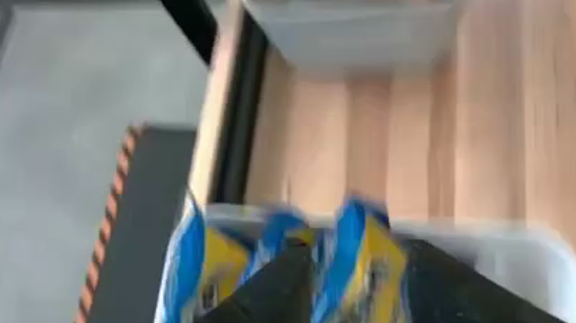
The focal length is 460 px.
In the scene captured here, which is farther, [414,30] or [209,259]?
[414,30]

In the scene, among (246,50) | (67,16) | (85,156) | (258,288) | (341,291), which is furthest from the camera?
(67,16)

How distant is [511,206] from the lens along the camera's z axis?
10.70 inches

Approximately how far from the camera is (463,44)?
0.315 metres

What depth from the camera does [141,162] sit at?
3.389 ft

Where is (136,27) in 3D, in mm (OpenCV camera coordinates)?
(-483, -430, 1538)

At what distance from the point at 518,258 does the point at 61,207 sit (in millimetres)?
1397

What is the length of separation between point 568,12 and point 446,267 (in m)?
0.298

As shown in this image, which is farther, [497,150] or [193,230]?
[497,150]

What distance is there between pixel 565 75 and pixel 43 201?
1445 millimetres

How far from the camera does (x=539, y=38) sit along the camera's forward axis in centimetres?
30.2

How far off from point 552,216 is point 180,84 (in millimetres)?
1283

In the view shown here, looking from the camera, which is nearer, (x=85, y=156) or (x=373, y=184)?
(x=373, y=184)

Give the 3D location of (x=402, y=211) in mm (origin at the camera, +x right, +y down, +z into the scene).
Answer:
(73, 32, 288)

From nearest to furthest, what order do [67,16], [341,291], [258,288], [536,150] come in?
[258,288], [341,291], [536,150], [67,16]

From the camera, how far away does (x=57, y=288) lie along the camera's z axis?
1300mm

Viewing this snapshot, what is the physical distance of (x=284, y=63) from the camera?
0.346 meters

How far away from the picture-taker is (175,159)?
1012 millimetres

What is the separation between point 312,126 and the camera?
323 mm

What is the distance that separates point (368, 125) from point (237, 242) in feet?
0.507

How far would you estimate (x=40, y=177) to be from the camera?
1.436m

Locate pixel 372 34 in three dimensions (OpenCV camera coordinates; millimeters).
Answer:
(54, -81, 294)

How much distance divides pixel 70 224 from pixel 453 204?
1306mm
